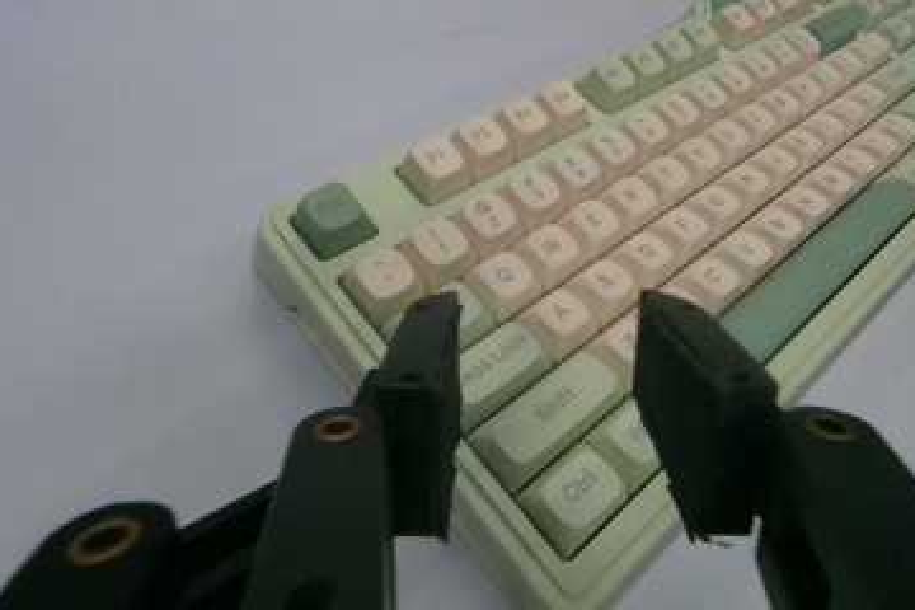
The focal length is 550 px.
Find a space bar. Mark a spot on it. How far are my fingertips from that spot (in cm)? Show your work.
Where the fingertips would meet: at (538, 342), depth: about 11.4 cm
Space bar: at (784, 298), depth: about 16.8 cm
Ahead = object depth - fingertip depth = 16.8 - 11.4 = 5.4 cm
Right of the fingertips: about 8.0 cm
Down from the fingertips: about -1.0 cm
Straight-line distance = sqrt(ahead^2 + right^2 + down^2) = sqrt(5.4^2 + 8.0^2 + (-1.0)^2) = 9.7 cm
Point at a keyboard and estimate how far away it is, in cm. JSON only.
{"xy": [743, 171], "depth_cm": 19.8}
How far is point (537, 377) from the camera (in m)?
0.147
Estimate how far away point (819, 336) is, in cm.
16.7
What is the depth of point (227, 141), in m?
0.226
